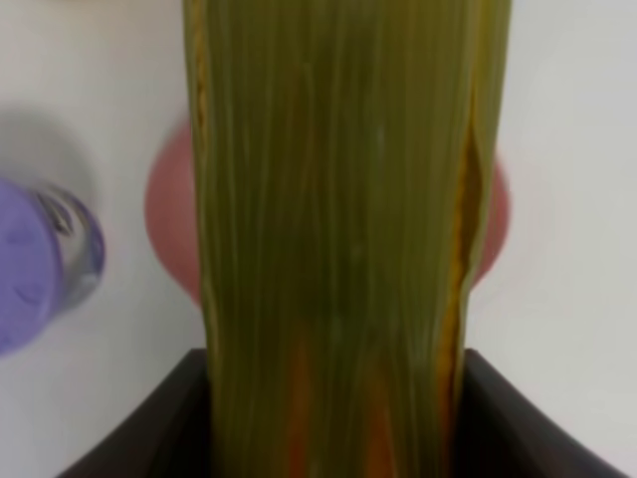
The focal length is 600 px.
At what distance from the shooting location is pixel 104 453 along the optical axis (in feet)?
0.264

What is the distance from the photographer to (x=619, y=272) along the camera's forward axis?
0.245 metres

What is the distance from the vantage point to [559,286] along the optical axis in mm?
248

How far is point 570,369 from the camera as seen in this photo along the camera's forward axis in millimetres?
249

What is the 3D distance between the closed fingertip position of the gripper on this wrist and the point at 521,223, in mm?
156

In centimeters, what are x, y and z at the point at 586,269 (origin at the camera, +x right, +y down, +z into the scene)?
(11.0, 1.1, 24.6)

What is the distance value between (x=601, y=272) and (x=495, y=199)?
5.2cm

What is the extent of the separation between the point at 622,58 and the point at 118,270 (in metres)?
0.232

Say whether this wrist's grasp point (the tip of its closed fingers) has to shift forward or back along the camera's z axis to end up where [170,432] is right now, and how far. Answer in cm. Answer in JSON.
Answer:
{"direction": "back", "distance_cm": 3.4}

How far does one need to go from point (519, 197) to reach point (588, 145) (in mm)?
33

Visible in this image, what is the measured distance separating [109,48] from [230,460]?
0.770 feet

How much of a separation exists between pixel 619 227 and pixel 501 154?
0.055 metres

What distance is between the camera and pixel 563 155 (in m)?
0.244

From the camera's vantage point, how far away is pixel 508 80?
0.244 metres

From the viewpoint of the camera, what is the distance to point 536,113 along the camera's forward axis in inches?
9.60

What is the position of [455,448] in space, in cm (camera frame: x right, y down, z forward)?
(2.4, 3.6, 10.4)

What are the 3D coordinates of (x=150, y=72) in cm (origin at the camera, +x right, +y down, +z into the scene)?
(-7.5, -7.7, 27.3)

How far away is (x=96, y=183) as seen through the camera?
279 mm

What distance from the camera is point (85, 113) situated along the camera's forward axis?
0.278 meters

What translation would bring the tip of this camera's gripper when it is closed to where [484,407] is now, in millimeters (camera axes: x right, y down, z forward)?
(22, -5, -25)

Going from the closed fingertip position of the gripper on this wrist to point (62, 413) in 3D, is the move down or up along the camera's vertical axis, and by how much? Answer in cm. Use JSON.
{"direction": "down", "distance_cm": 4.9}

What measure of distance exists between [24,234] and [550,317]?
213 millimetres
